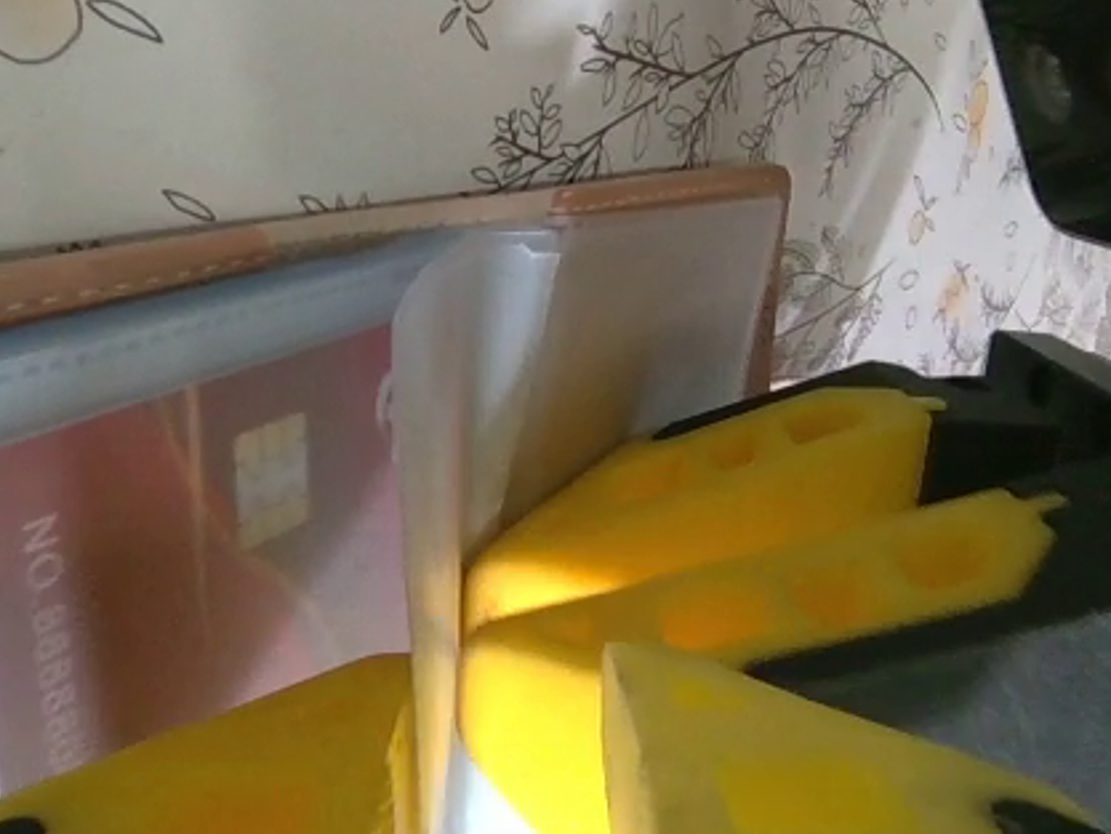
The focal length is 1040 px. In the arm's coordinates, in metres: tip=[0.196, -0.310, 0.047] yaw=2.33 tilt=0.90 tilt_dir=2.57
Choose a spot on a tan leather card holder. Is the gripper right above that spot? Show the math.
Tan leather card holder: at (169, 259)
Going straight down, the gripper lands at: (340, 613)
Error right in the picture: about -0.014 m
Error up in the picture: about 0.039 m
Picture right, in the arm's axes = (cos(yaw), sin(yaw)) = (cos(2.33), sin(2.33)) = (-0.688, 0.725)
Picture up, in the arm's axes = (-sin(yaw), cos(yaw)) = (-0.725, -0.688)
Move = error right * picture right + error up * picture up = -0.014 * (-0.688, 0.725) + 0.039 * (-0.725, -0.688) = (-0.019, -0.037) m
New position = tip + move = (0.196, -0.310) + (-0.019, -0.037) = (0.177, -0.347) m
Length of the move = sqrt((-0.019)^2 + (-0.037)^2) = 0.042 m
Lined up (within 0.02 m)? 0.042 >= 0.02, so no
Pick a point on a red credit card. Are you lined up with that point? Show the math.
Red credit card: at (169, 558)
Going straight down, the gripper lands at: (340, 613)
Error right in the picture: about -0.020 m
Error up in the picture: about 0.015 m
Picture right, in the arm's axes = (cos(yaw), sin(yaw)) = (cos(2.33), sin(2.33)) = (-0.688, 0.725)
Picture up, in the arm's axes = (-sin(yaw), cos(yaw)) = (-0.725, -0.688)
Move = error right * picture right + error up * picture up = -0.020 * (-0.688, 0.725) + 0.015 * (-0.725, -0.688) = (0.003, -0.025) m
New position = tip + move = (0.196, -0.310) + (0.003, -0.025) = (0.199, -0.335) m
Length of the move = sqrt(0.003^2 + (-0.025)^2) = 0.025 m
Lined up (within 0.02 m)? 0.025 >= 0.02, so no
